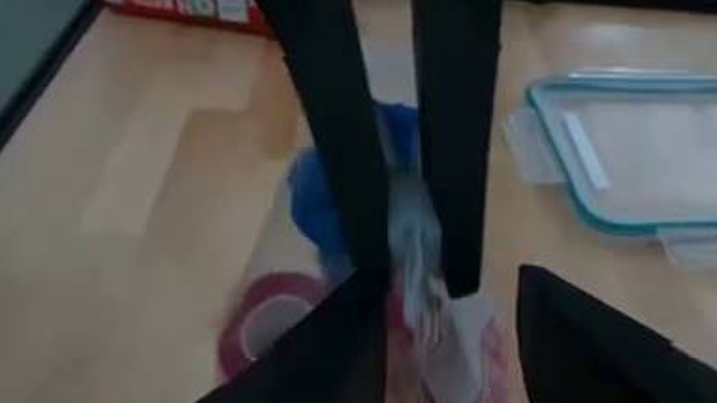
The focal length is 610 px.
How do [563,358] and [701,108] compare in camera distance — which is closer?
[563,358]

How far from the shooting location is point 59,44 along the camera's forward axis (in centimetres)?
54.5

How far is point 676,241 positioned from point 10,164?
1.496 feet

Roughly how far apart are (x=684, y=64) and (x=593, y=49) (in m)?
0.09

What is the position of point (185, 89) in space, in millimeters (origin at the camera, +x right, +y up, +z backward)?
(-140, 92, -505)

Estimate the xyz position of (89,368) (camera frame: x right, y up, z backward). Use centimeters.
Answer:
(-13.8, -8.5, -32.3)

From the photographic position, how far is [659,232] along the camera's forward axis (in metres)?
0.40

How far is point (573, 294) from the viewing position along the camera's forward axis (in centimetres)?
9.0

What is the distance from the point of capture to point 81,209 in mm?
404

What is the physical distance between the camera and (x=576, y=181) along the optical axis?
427mm

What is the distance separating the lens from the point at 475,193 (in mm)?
87

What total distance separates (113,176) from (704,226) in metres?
0.41

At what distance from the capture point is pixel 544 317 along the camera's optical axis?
0.291ft

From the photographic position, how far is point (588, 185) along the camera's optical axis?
0.43 m

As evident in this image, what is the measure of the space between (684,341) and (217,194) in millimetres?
305

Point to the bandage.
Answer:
(318, 209)

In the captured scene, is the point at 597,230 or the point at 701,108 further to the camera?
the point at 701,108

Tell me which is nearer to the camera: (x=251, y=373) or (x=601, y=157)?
(x=251, y=373)
